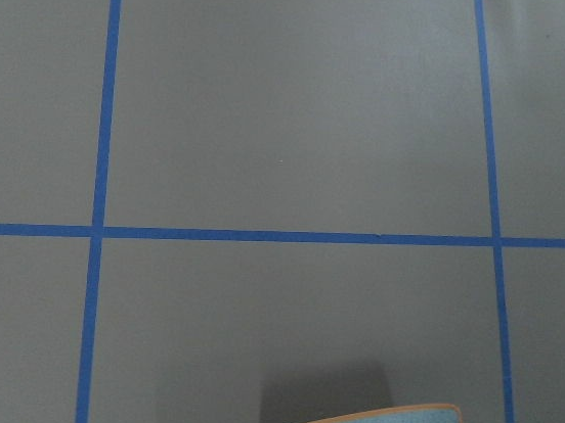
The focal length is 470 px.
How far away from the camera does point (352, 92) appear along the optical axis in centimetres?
50.1

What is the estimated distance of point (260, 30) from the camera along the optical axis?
0.491 metres

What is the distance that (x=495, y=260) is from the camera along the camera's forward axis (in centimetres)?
50.5

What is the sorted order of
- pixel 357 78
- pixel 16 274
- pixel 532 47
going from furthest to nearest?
pixel 532 47 → pixel 357 78 → pixel 16 274

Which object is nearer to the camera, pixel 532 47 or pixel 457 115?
pixel 457 115

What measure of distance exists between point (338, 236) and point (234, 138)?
141mm

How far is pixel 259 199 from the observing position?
46.2cm

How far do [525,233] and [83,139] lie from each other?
46.4 cm

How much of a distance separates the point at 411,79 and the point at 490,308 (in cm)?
25.8

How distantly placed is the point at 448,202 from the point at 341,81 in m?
0.172

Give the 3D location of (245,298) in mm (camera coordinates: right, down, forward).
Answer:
(-35, 82, 445)

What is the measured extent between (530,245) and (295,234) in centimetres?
26.2

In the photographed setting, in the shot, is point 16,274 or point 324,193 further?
point 324,193

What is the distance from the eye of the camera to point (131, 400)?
412 millimetres

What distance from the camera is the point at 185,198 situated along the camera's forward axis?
44.8cm

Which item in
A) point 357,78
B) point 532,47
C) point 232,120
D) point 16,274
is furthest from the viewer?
point 532,47

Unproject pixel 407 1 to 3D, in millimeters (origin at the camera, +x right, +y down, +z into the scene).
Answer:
(142, -238, 533)

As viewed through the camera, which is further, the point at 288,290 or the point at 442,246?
the point at 442,246

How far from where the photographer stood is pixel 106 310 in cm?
41.9

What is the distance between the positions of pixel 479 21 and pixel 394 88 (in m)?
0.144

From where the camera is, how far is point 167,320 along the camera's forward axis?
428mm

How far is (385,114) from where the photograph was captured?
0.504 m

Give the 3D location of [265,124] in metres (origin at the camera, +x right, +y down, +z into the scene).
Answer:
(-0.017, -0.088, 0.476)
